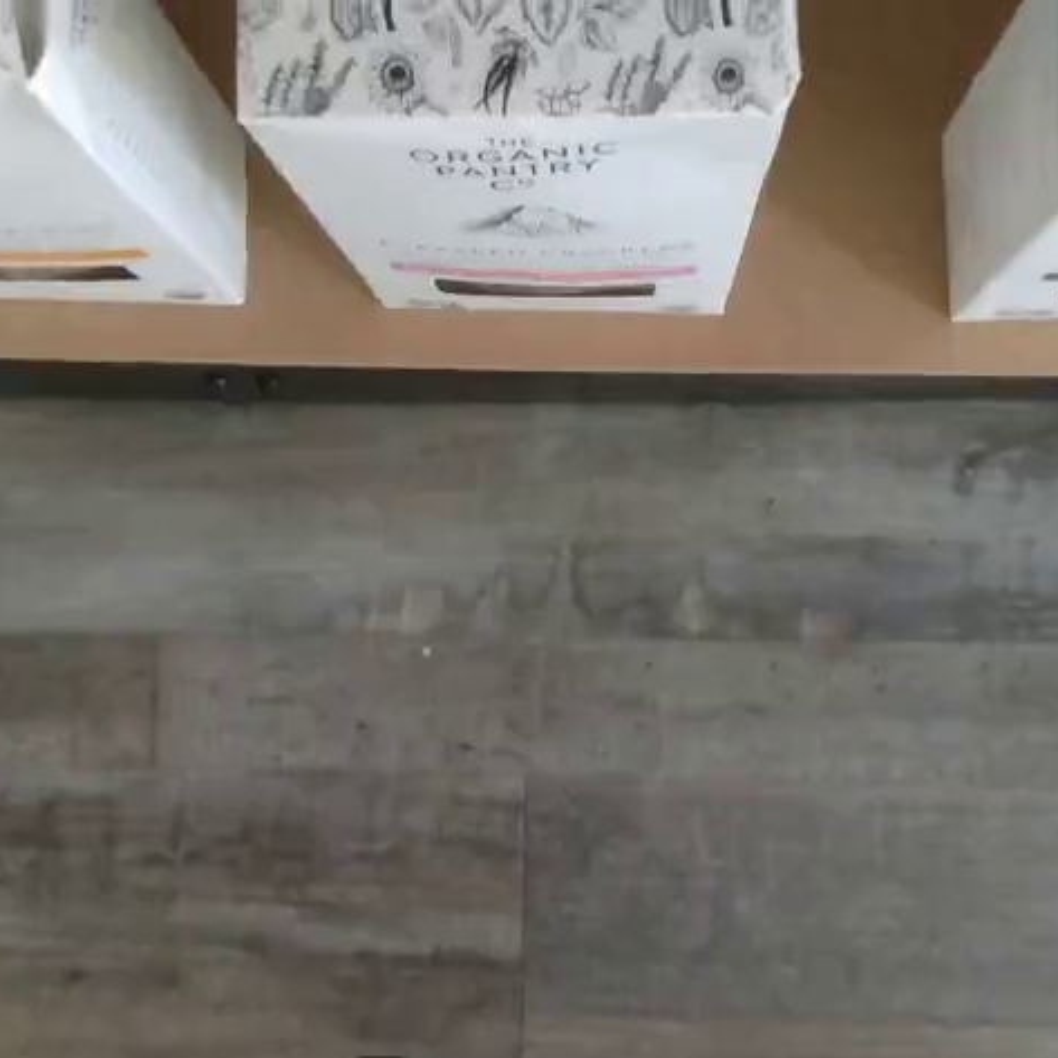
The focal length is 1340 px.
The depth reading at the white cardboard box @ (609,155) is 31 cm.
